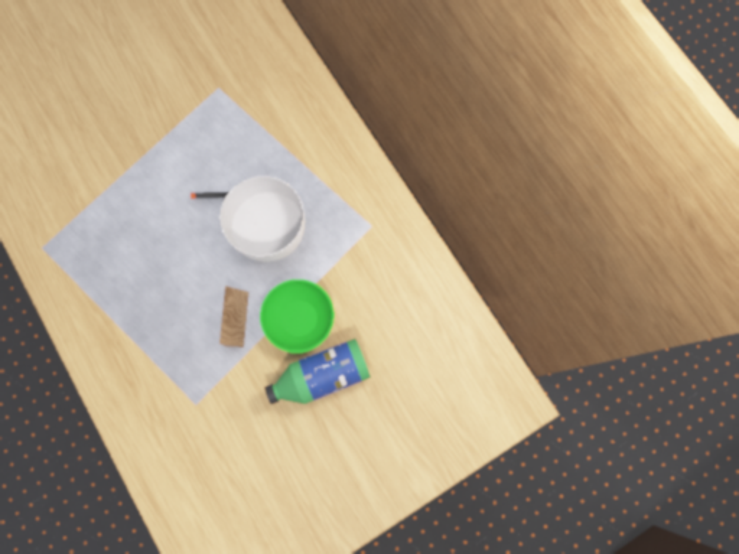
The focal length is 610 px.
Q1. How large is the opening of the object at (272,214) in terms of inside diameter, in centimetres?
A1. Around 13.2 centimetres.

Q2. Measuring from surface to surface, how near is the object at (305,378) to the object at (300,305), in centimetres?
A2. Around 0.8 centimetres.

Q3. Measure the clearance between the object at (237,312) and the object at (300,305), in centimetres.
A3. Around 3.9 centimetres.

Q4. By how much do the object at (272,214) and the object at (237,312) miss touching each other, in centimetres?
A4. Around 5.4 centimetres.

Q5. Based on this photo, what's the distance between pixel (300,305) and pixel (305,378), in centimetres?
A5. Around 14.0 centimetres.

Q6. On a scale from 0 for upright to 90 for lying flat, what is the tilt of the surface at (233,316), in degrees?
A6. Around 36°.

